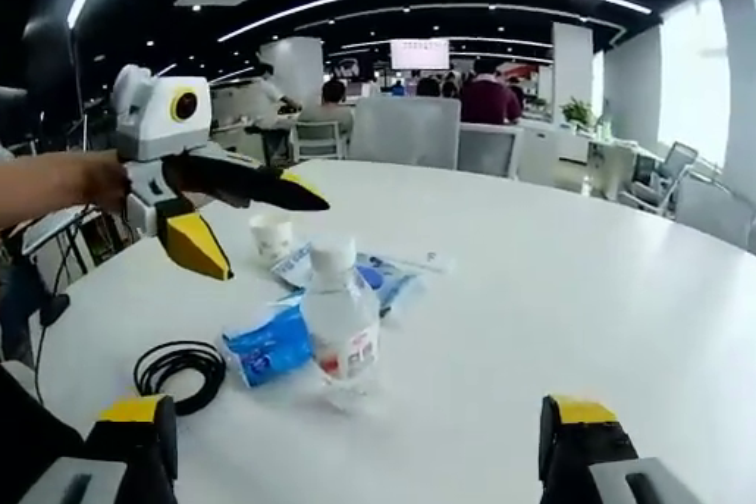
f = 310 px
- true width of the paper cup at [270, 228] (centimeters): 6
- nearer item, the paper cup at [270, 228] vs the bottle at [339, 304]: bottle
